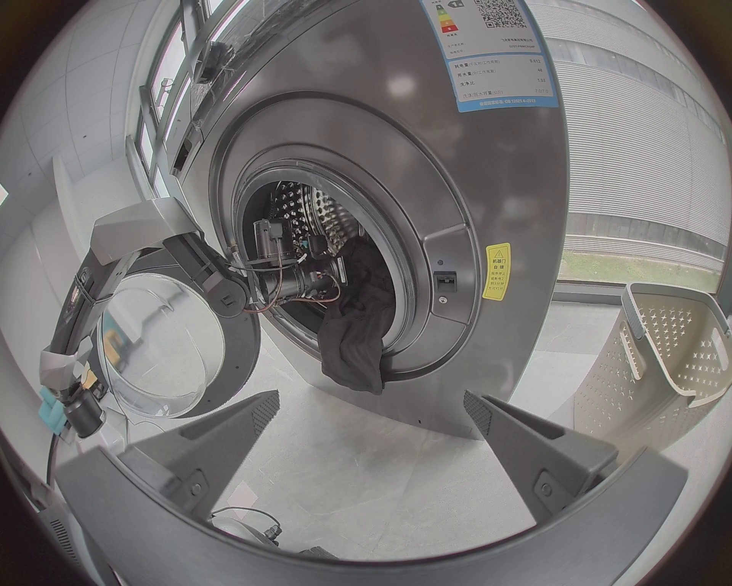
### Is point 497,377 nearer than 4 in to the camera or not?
No.

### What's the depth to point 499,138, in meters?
0.09 m.

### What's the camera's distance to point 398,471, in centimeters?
38 cm.

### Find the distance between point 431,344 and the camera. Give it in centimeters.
24 cm.

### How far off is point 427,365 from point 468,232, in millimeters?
203 mm.

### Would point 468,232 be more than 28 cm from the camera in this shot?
No.

